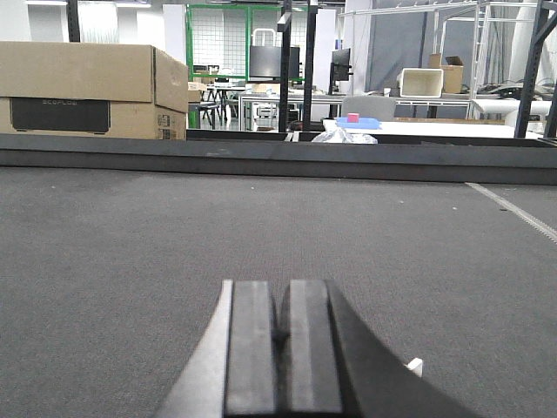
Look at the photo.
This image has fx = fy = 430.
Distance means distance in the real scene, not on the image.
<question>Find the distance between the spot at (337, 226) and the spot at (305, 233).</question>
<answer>62 millimetres</answer>
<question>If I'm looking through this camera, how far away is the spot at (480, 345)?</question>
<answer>390 millimetres</answer>
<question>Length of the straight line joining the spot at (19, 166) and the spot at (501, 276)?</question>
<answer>1045 millimetres</answer>
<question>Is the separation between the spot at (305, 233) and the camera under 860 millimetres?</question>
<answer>Yep</answer>
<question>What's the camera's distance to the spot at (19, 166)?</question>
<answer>1044 millimetres</answer>
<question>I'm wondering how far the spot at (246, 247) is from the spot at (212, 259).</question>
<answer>59 millimetres</answer>
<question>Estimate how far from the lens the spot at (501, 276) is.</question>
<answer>523 millimetres</answer>
